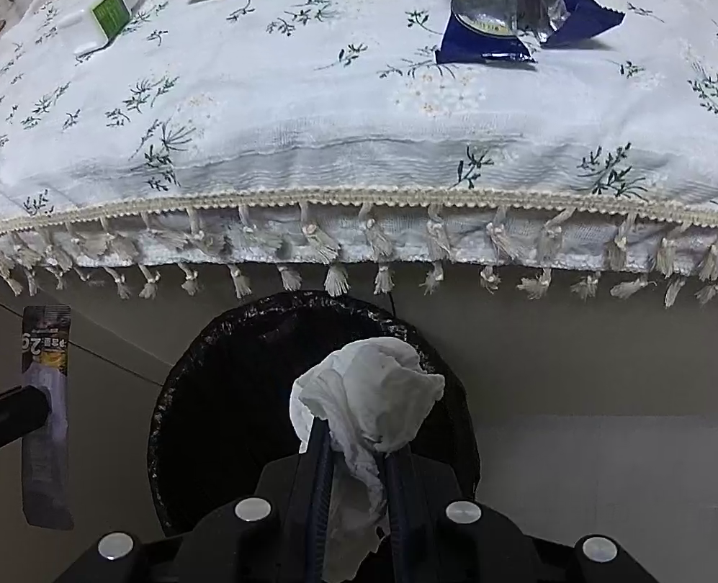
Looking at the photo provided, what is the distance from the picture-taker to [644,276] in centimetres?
21.6

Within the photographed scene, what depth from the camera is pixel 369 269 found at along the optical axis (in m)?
0.27

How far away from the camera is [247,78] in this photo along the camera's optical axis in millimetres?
198

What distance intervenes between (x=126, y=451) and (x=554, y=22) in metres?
0.77

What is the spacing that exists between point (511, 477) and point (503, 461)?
42 mm

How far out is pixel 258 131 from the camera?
0.18 meters

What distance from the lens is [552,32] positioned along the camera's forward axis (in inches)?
6.74

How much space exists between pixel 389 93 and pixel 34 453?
225 millimetres

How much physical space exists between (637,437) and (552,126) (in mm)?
952

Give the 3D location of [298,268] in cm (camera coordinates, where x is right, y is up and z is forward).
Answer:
(-3.7, 1.4, 27.1)

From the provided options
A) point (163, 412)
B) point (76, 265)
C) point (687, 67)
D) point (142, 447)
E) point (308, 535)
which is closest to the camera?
point (308, 535)

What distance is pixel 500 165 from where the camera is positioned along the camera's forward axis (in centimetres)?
17.2

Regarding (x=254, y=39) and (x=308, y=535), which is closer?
(x=308, y=535)

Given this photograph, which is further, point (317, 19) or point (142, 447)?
point (142, 447)

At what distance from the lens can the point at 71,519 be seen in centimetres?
14.6

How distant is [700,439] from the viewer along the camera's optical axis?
2.573 feet

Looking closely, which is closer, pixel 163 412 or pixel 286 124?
pixel 286 124

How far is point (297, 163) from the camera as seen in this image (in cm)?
18.7

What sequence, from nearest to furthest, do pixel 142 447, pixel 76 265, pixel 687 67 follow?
pixel 687 67 → pixel 76 265 → pixel 142 447

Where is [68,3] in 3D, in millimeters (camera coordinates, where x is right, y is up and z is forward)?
(-345, 351, 361)

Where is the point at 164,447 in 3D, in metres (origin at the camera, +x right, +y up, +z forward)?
(-0.178, -0.140, 0.360)

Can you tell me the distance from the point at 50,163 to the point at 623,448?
1075 mm

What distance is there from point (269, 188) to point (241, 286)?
0.10 m
